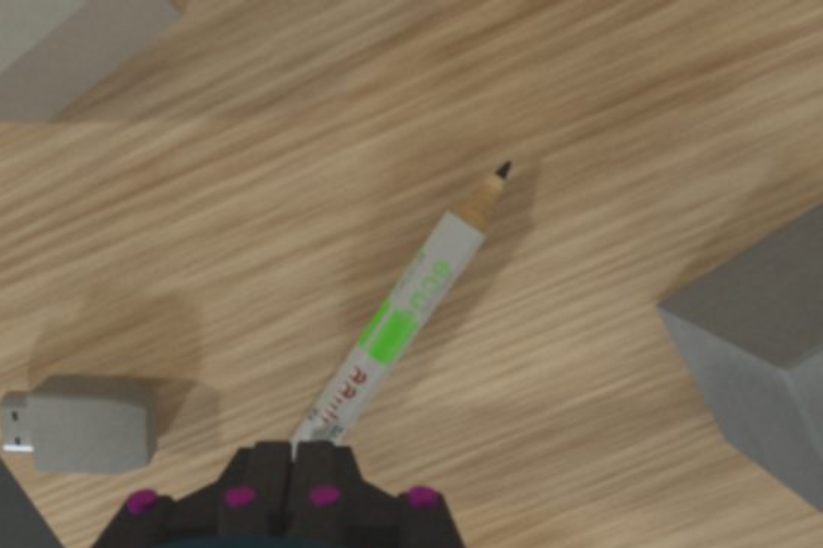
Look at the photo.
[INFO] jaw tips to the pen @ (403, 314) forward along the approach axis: 9 millimetres
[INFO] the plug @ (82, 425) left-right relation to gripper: left
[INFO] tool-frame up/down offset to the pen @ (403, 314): up: 32 millimetres
